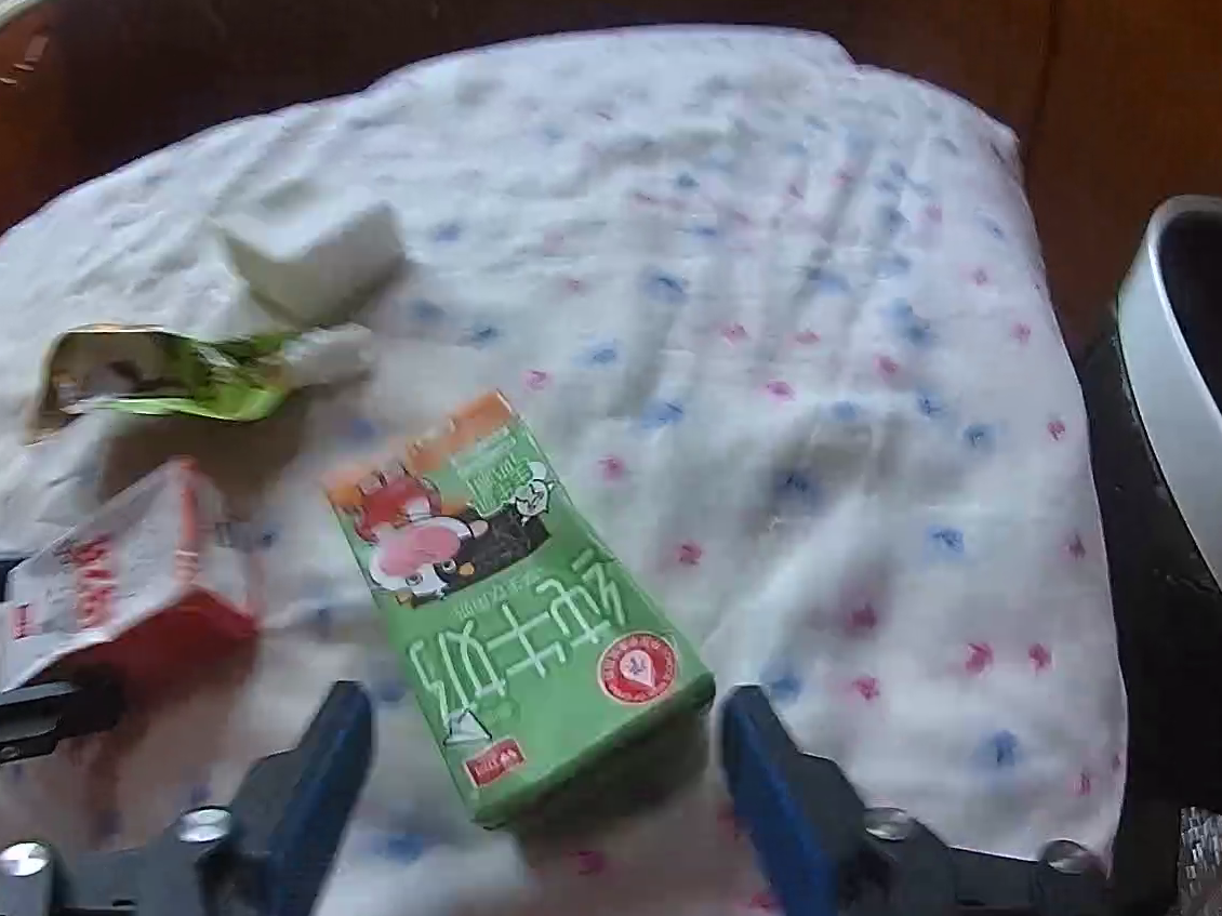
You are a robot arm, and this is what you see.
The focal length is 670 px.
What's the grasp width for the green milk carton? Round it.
~0.04 m.
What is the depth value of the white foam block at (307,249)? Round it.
~0.21 m.
